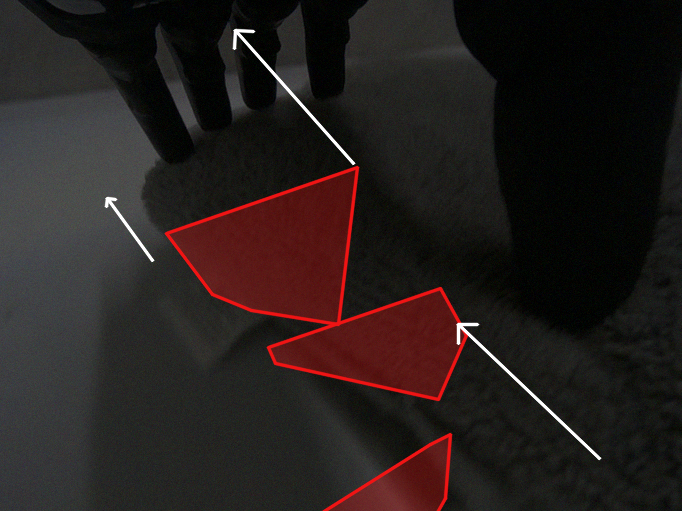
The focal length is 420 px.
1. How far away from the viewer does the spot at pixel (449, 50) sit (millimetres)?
Roughly 785 mm.
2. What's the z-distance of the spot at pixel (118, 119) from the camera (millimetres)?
I'd say 471 mm.
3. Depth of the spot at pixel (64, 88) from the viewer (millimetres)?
Somewhere near 548 mm.
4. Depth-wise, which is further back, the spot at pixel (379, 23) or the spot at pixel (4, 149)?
The spot at pixel (379, 23) lies farther out.
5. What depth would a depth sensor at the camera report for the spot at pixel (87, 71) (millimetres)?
552 mm.
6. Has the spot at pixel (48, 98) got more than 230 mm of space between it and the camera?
yes
